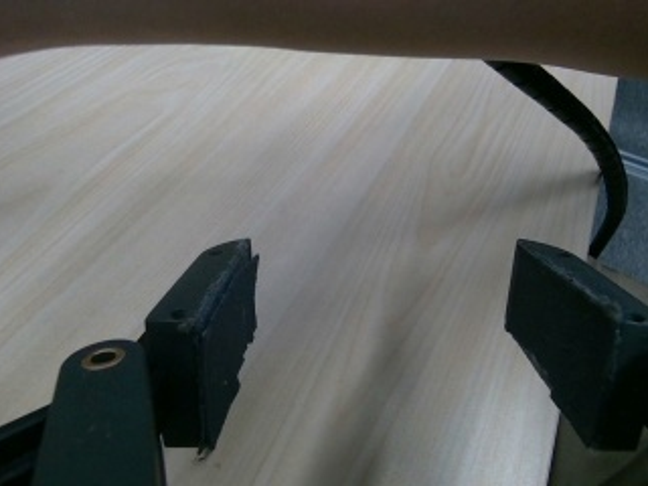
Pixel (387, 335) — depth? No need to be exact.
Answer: 17 centimeters
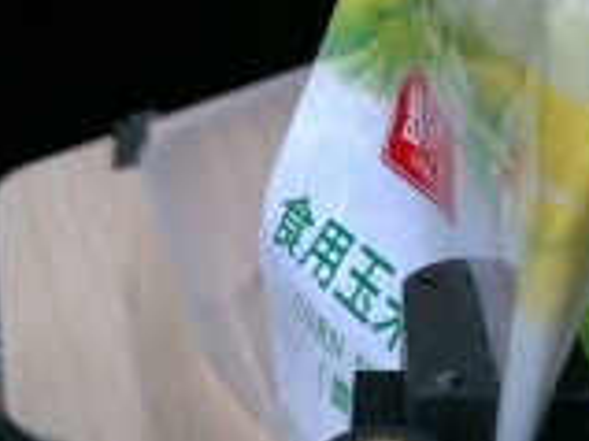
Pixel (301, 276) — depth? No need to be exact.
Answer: 16 centimeters
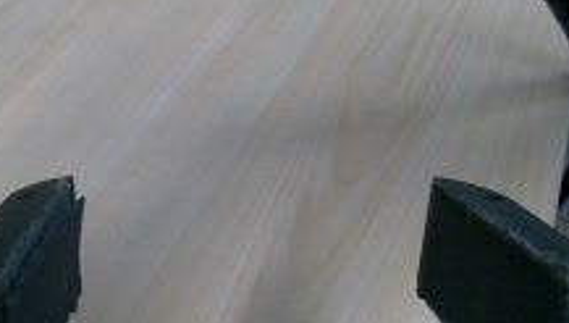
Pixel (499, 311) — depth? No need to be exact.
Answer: 9 centimeters
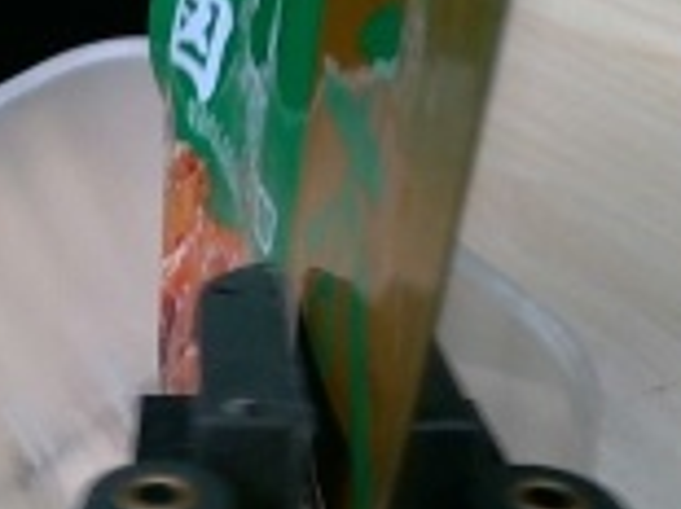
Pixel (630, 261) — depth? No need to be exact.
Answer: 26 centimeters
